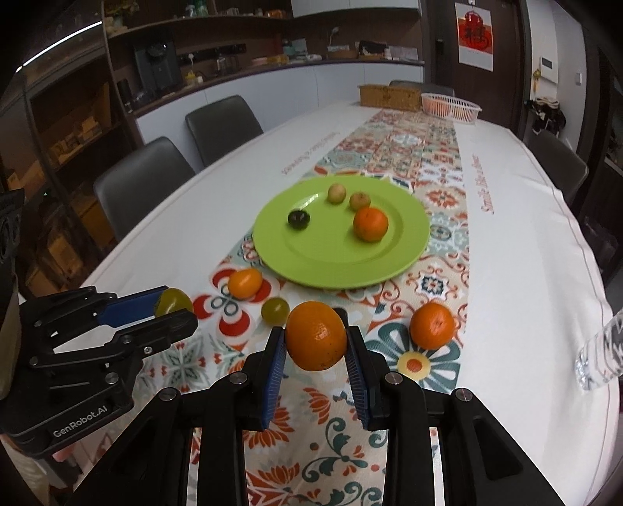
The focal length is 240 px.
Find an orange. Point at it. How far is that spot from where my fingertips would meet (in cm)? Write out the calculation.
Where the fingertips would meet: pixel (317, 334), depth ≈ 12.9 cm
Orange: pixel (316, 336), depth ≈ 10.5 cm
Ahead = object depth - fingertip depth = 10.5 - 12.9 = -2.4 cm
Right of the fingertips ≈ 0.0 cm
Down from the fingertips ≈ -0.6 cm
Distance = √(ahead² + right² + down²) = √((-2.4)² + 0.0² + (-0.6)²) = 2.5 cm
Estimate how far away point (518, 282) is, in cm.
21.1
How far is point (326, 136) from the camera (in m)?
0.571
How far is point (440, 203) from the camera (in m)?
0.321
